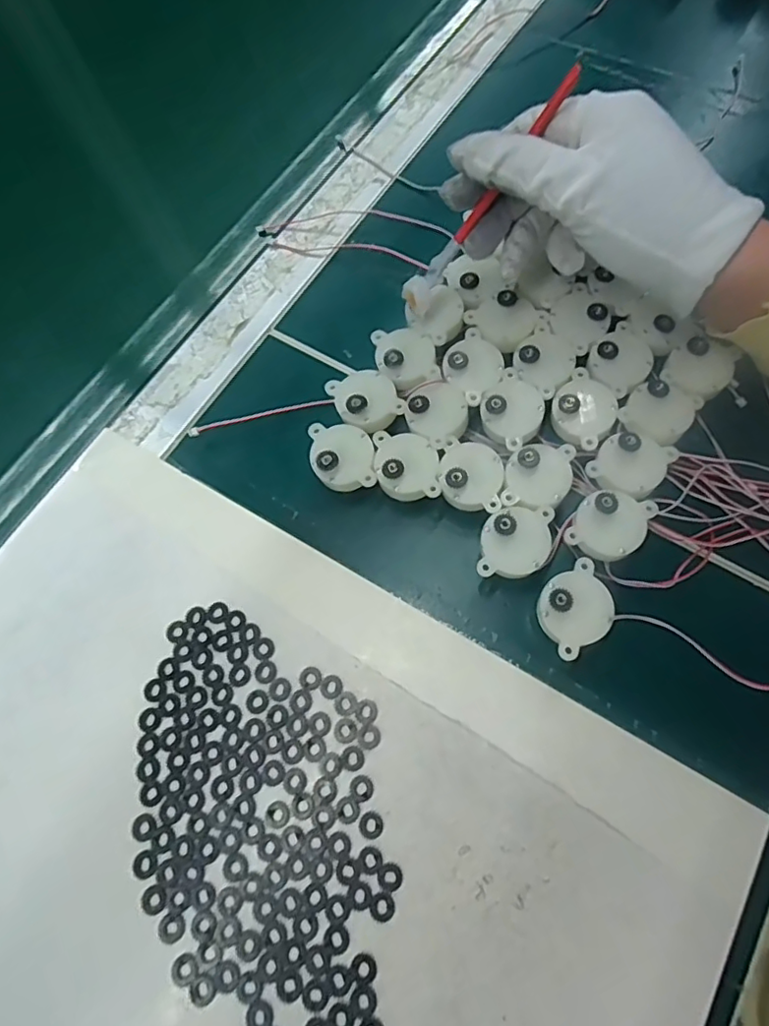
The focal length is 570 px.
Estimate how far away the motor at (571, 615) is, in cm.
26.3
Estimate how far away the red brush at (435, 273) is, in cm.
26.6
